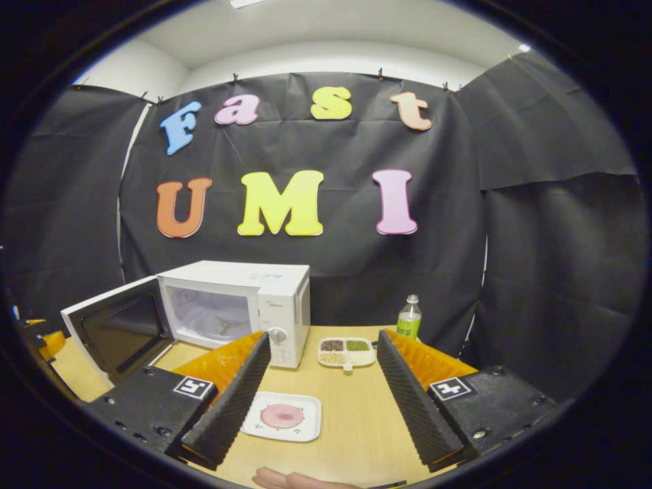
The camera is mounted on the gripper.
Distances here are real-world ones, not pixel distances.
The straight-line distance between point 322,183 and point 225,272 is 49.8 centimetres.
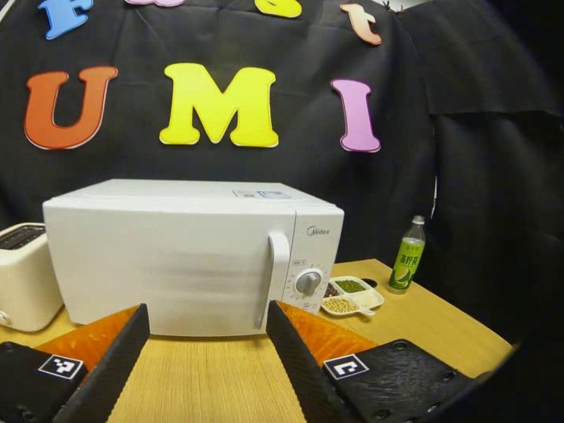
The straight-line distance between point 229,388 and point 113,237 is 26.5 centimetres.
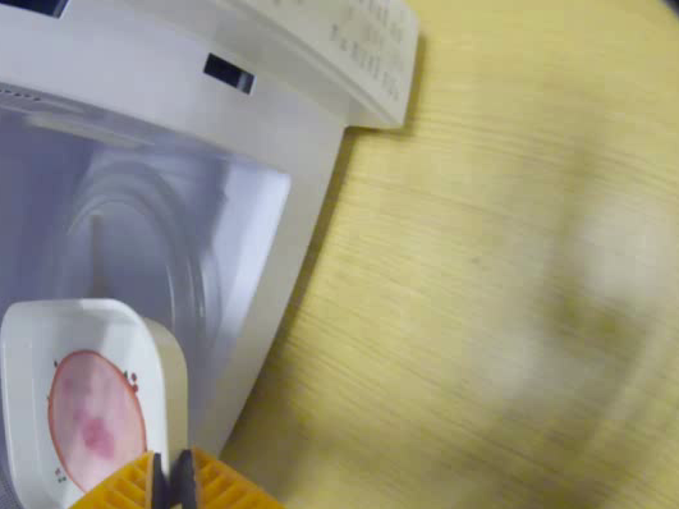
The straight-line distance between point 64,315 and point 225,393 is 9.5 centimetres.
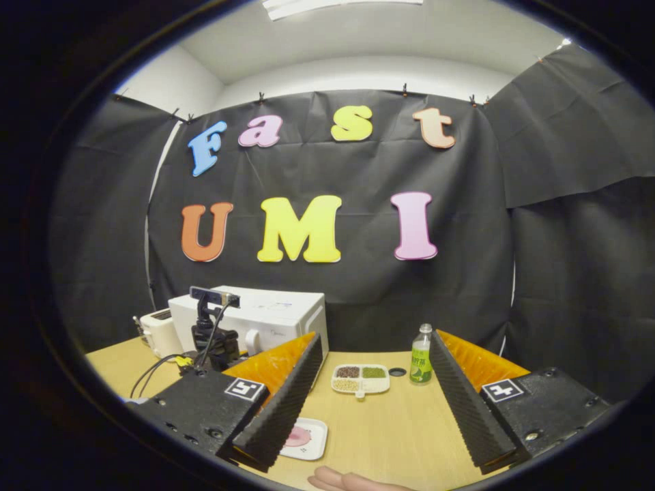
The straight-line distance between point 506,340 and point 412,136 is 105.9 centimetres.
